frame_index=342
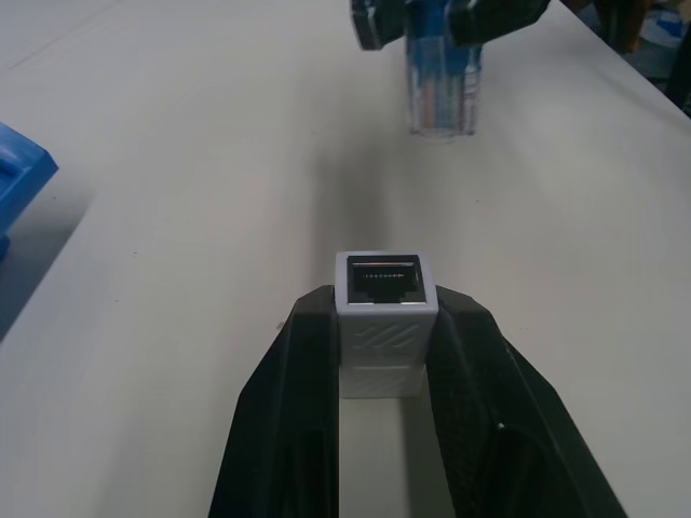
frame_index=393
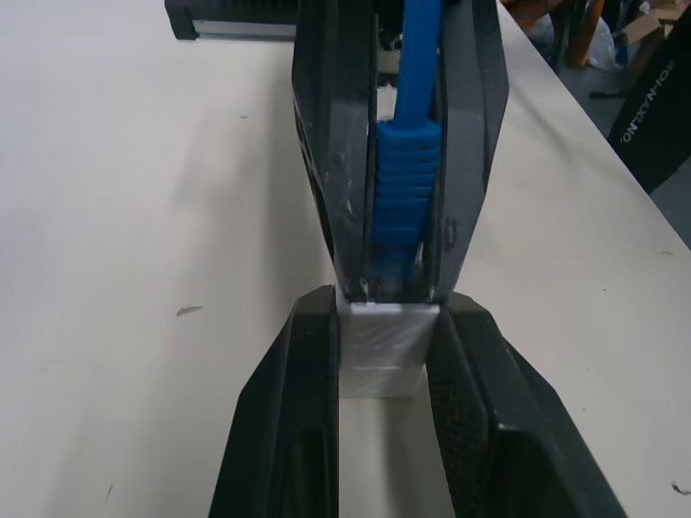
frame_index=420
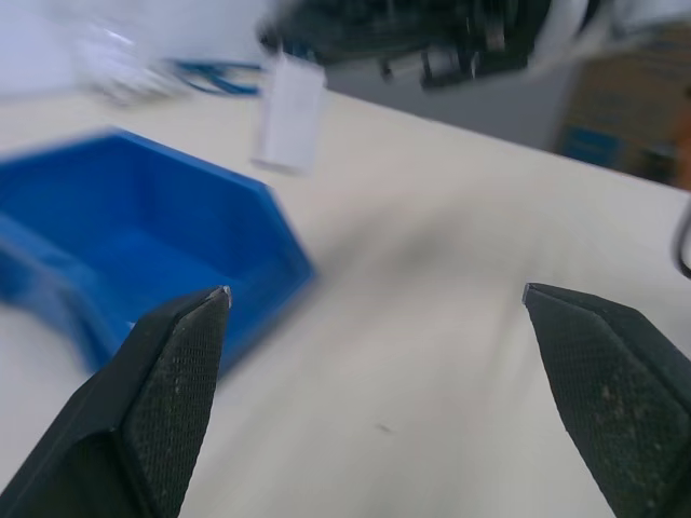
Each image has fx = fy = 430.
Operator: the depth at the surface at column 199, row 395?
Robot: 8.1 centimetres
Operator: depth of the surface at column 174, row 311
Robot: 8.0 centimetres
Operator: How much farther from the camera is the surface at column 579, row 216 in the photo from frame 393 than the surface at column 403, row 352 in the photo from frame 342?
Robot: 7.3 centimetres
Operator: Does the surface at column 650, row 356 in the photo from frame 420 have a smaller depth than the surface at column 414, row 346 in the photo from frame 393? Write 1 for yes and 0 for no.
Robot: 1
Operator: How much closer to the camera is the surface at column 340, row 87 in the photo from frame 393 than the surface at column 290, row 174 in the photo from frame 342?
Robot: 10.7 centimetres
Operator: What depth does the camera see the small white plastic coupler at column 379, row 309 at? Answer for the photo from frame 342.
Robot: 8.2 centimetres
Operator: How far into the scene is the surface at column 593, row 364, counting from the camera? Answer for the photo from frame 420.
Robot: 7.5 centimetres
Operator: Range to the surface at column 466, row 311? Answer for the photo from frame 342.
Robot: 8.0 centimetres
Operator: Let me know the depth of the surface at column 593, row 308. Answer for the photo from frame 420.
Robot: 7.9 centimetres
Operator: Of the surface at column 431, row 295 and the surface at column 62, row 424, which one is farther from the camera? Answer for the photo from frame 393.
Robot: the surface at column 62, row 424
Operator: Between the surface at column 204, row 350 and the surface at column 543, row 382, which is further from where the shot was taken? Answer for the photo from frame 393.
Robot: the surface at column 204, row 350
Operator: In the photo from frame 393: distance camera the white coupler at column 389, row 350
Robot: 8.7 centimetres
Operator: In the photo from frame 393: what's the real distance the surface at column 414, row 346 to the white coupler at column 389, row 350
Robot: 0.5 centimetres
